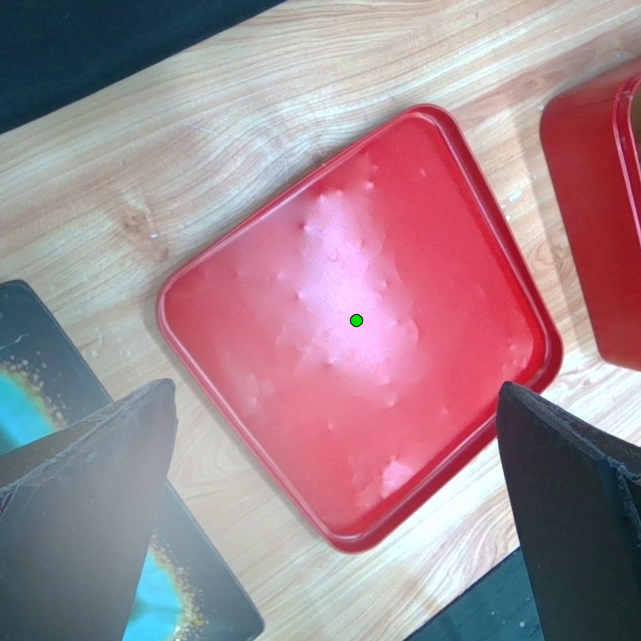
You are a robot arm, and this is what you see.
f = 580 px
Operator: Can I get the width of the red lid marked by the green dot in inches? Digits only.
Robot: 7.6
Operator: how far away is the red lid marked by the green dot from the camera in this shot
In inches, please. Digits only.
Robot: 12.2
